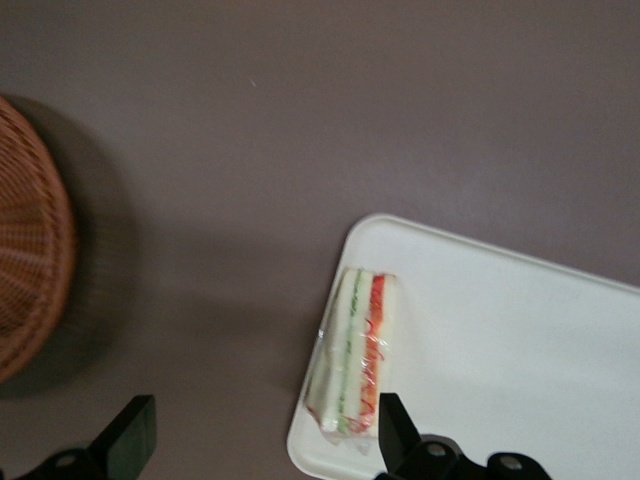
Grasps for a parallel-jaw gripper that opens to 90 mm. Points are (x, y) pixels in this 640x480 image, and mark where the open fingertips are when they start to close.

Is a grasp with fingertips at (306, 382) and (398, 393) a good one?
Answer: Yes

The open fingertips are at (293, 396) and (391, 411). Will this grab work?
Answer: Yes

